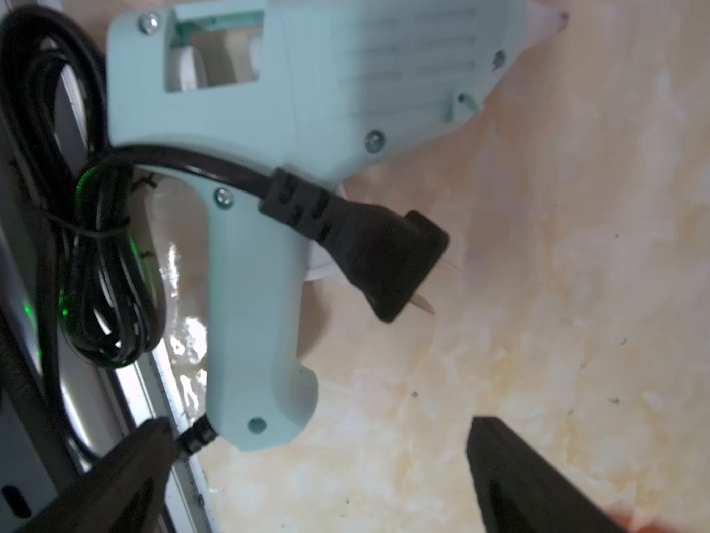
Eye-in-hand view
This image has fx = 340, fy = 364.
[INFO] L/R offset from the jaws to the mint gun at (302, 69): left 0.4cm
[INFO] camera-to-mint gun at (302, 69) distance: 7.7cm
